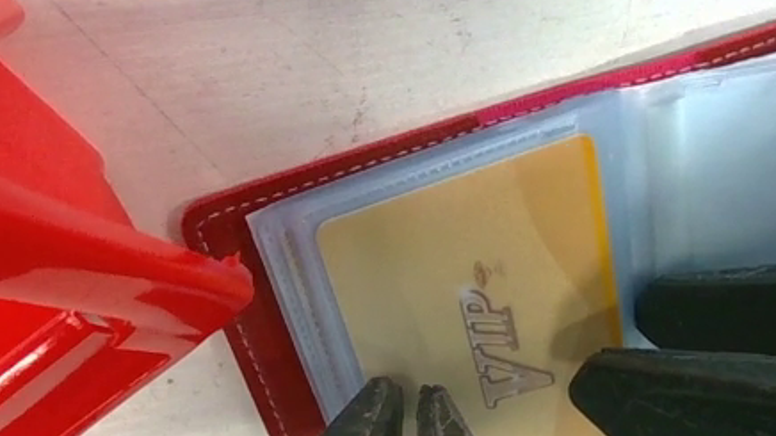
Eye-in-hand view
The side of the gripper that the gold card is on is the right.
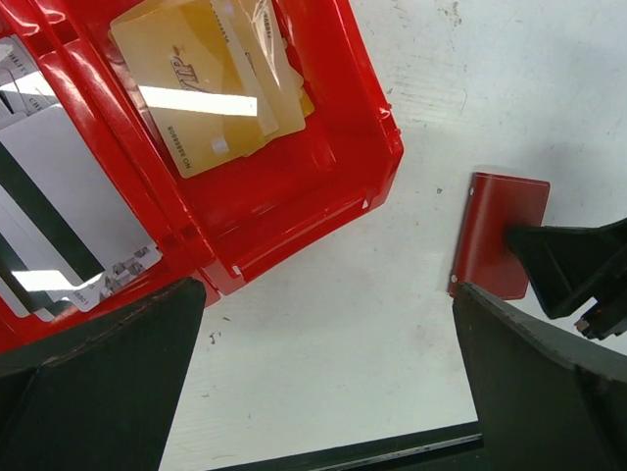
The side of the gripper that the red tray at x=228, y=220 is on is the left.
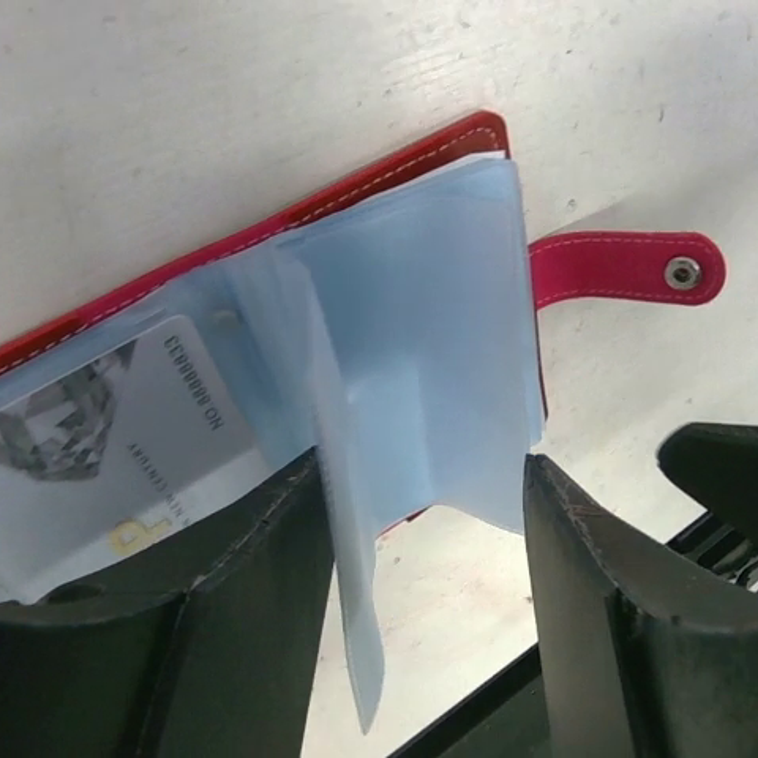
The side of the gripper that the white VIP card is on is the left.
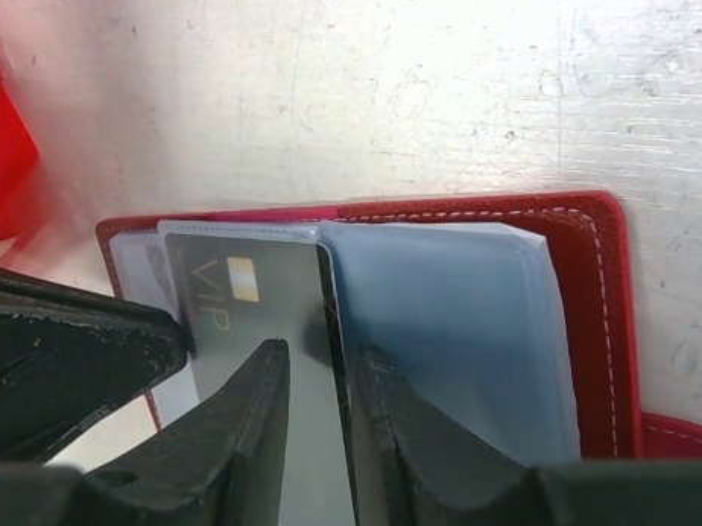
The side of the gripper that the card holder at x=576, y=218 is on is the right.
